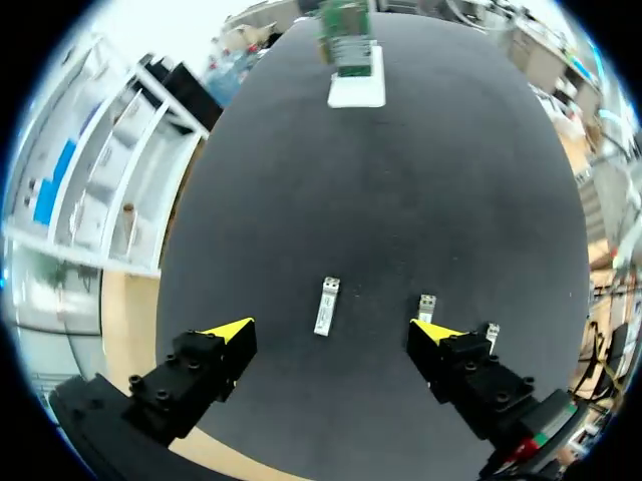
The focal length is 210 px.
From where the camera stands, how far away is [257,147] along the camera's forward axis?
0.877 ft

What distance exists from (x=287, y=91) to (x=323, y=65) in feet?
0.339

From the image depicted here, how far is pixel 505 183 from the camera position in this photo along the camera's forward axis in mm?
189

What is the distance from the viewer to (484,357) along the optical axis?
5.7 centimetres

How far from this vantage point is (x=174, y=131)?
1210 mm

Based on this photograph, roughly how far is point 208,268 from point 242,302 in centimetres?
6.9

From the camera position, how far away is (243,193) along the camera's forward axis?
0.250 metres

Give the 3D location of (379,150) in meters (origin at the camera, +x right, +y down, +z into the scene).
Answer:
(0.058, -0.112, 0.229)

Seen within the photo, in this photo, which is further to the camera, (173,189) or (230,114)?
(173,189)

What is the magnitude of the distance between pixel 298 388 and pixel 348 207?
0.647 feet

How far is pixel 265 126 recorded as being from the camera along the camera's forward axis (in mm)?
277

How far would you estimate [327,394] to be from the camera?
173 mm

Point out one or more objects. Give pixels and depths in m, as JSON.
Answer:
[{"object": "module", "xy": [326, 306], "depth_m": 0.195}]

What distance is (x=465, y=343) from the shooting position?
66 millimetres

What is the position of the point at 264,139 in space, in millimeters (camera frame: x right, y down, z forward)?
(-97, -153, 269)

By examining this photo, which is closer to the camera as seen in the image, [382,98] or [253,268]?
[253,268]

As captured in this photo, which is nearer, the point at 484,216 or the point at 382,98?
the point at 484,216
